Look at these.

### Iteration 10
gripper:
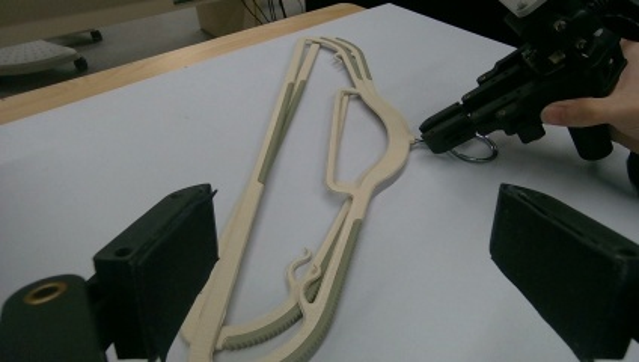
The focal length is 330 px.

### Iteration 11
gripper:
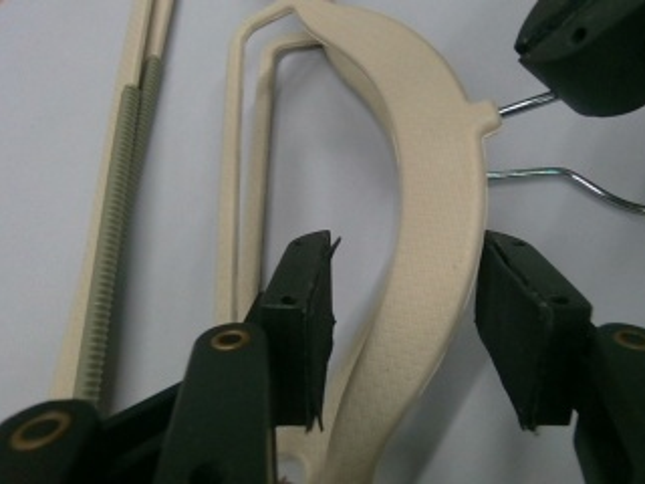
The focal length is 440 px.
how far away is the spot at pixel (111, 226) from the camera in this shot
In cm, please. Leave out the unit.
16.1

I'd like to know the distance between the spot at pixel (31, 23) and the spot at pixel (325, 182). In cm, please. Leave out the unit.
19.1

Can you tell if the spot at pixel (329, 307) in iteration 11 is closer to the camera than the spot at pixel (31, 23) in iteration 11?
Yes.

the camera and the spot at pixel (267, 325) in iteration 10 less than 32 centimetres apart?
Yes.

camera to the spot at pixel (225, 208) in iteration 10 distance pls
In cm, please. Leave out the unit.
24.2

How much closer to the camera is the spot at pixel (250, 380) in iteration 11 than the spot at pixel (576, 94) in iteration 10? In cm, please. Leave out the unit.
15.8

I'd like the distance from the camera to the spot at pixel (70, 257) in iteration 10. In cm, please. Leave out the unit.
20.9

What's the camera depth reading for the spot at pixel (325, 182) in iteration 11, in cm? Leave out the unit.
15.1

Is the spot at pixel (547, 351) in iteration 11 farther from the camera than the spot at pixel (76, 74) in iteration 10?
No.

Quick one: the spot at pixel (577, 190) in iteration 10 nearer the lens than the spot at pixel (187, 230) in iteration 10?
No.

